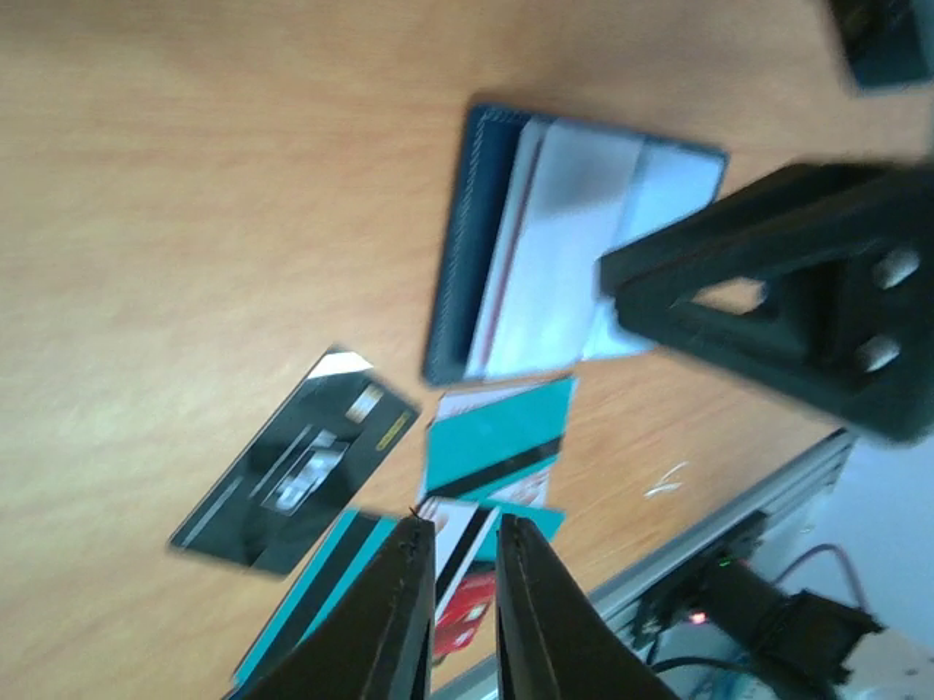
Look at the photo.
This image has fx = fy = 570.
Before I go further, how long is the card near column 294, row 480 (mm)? Roughly 83 mm
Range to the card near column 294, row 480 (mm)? Roughly 202 mm
